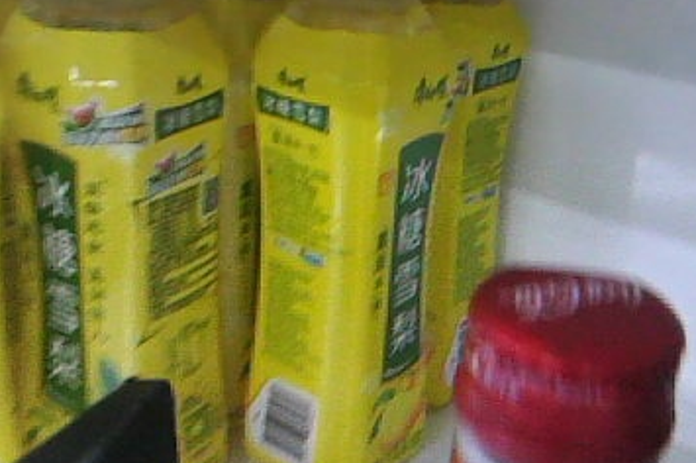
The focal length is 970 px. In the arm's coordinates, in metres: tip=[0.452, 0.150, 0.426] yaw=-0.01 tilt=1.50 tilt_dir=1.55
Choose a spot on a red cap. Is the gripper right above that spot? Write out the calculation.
Red cap: pixel (571, 360)
Spot straight below the gripper: (473, 443)
Offset right in the picture ≈ 0.010 m
Offset up in the picture ≈ -0.001 m
Picture right, in the arm's axes = (cos(yaw), sin(yaw)) = (cos(-0.01), sin(-0.01)) = (1.000, -0.010)
Picture up, in the arm's axes = (-sin(yaw), cos(yaw)) = (0.010, 1.000)
Move = offset right × picture right + offset up × picture up = 0.010 × (1.000, -0.010) + (-0.001) × (0.010, 1.000) = (0.010, -0.001) m
Goal = tip + move = (0.452, 0.150) + (0.010, -0.001) = (0.462, 0.149) m
Length of the move = √(0.010² + (-0.001)²) = 0.010 m
Lined up (within 0.02 m)? 0.010 < 0.02, so yes
